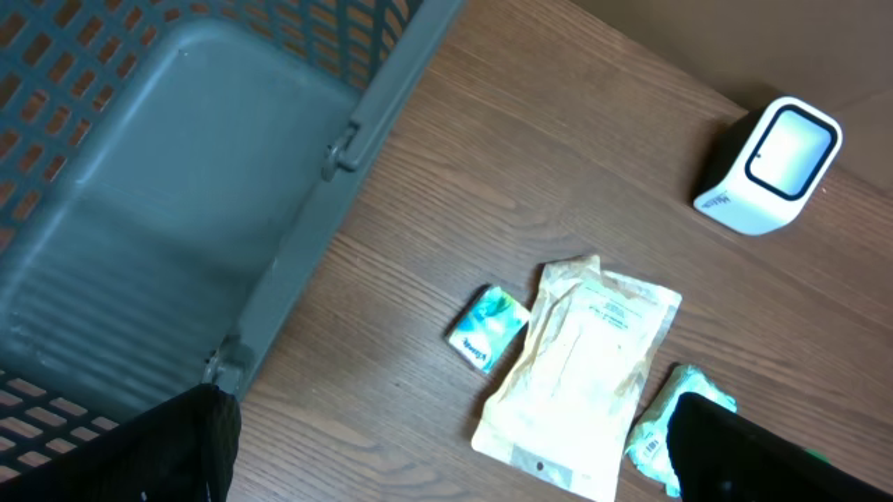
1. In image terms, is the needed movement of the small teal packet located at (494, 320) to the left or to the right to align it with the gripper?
left
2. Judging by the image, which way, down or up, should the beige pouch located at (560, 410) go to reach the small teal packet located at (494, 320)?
up
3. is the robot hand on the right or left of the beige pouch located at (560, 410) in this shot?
left
